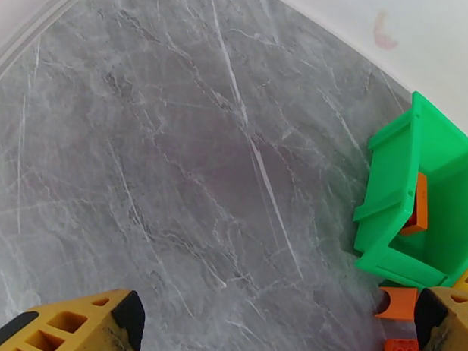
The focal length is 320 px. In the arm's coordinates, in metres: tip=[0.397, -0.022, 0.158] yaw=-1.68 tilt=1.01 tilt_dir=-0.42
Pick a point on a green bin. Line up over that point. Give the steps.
Green bin: pixel (442, 216)
Going straight down, the gripper lands at: (193, 300)
Offset right in the image ~ 0.266 m
Offset up in the image ~ 0.085 m
Image right, in the arm's axes = (cos(yaw), sin(yaw)) = (cos(-1.68), sin(-1.68)) = (-0.109, -0.994)
Image up, in the arm's axes = (-sin(yaw), cos(yaw)) = (0.994, -0.109)
Move = offset right * image right + offset up * image up = 0.266 * (-0.109, -0.994) + 0.085 * (0.994, -0.109) = (0.055, -0.274) m
Target = tip + move = (0.397, -0.022) + (0.055, -0.274) = (0.452, -0.296) m
Distance to move = sqrt(0.055**2 + (-0.274)**2) = 0.279 m
Already lined up (within 0.02 m)? 0.279 >= 0.02, so no
